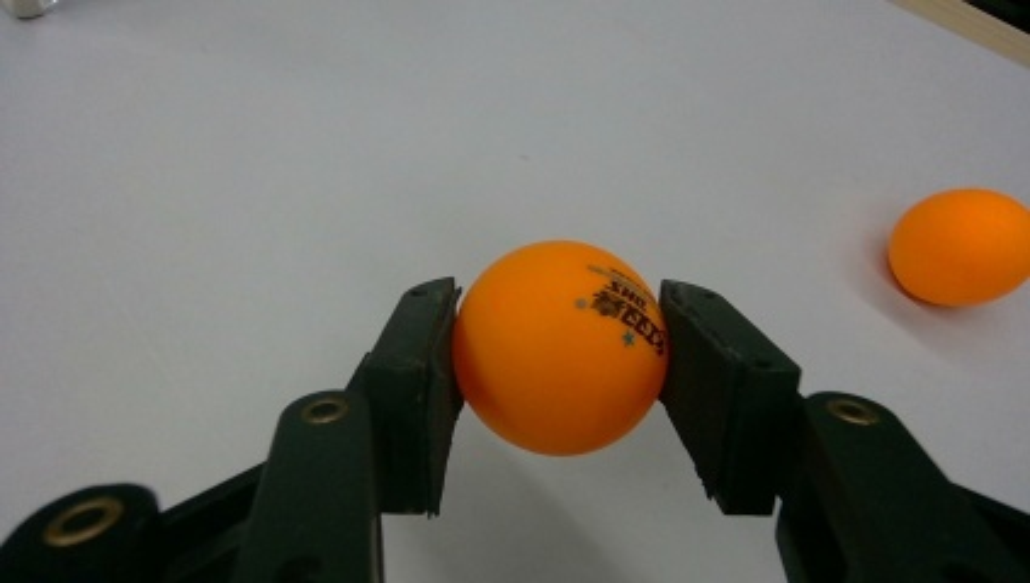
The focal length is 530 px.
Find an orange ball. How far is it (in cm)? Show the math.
Position in the image: (559, 348)
Endpoints: (559, 241), (559, 455)
Apparent size = 455 - 241 = 214 px
True size ≈ 3.6 cm
Distance = focal length * true size / apparent size = 530 * 3.6 / 214 = 8.9 cm
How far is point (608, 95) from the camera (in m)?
0.232
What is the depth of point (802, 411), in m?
0.069
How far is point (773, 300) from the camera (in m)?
0.186
